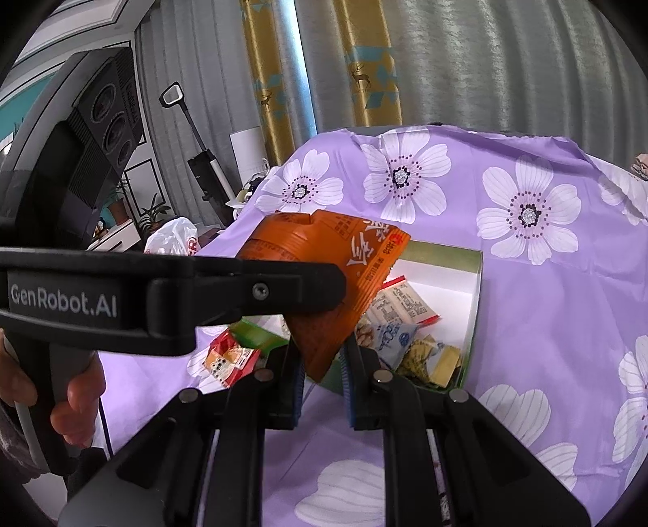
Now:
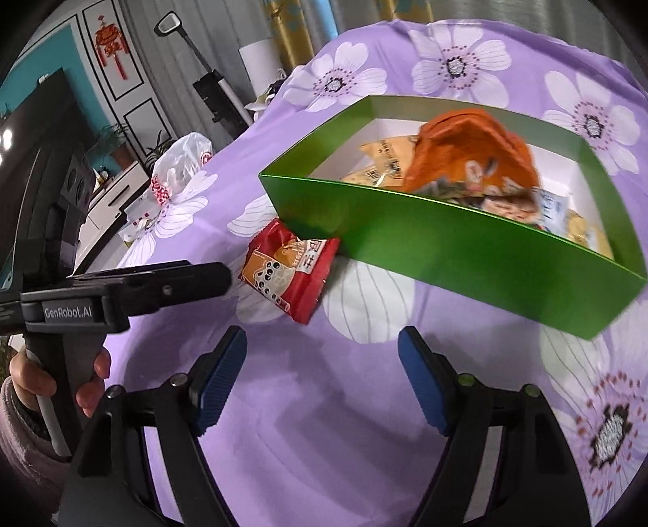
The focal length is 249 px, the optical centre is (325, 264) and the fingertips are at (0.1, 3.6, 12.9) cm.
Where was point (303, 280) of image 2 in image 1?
[237, 373]
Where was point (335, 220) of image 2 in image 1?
[259, 339]
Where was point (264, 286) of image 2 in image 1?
[216, 373]
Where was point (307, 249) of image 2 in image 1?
[242, 354]
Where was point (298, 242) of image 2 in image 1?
[238, 348]
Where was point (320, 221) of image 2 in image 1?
[252, 338]
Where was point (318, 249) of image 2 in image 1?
[248, 355]
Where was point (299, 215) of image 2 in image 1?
[239, 332]
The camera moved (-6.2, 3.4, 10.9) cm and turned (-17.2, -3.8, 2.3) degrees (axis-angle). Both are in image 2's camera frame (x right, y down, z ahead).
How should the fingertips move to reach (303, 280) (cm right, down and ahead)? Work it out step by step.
In image 1: (237, 373)
Lens distortion: too large to triangulate
Depth: about 17.2 cm
Right of the camera = (x - centre x) * depth / focal length = (303 - 325) * 17.2 / 249 = -1.5 cm
Down from the camera = (y - centre y) * depth / focal length = (280 - 264) * 17.2 / 249 = 1.1 cm
From the fingertips = (right, down, depth) - fingertips = (-1.5, 1.1, 17.2) - (0.1, 3.6, 12.9) = (-1.6, -2.5, 4.3) cm
Would closing now pinch that exact spot? no
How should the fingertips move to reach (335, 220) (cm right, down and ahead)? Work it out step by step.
In image 1: (259, 339)
Lens distortion: too large to triangulate
Depth: about 16.2 cm
Right of the camera = (x - centre x) * depth / focal length = (335 - 325) * 16.2 / 249 = 0.7 cm
Down from the camera = (y - centre y) * depth / focal length = (220 - 264) * 16.2 / 249 = -2.9 cm
From the fingertips = (right, down, depth) - fingertips = (0.7, -2.9, 16.2) - (0.1, 3.6, 12.9) = (0.6, -6.5, 3.3) cm
Would closing now pinch that exact spot? no
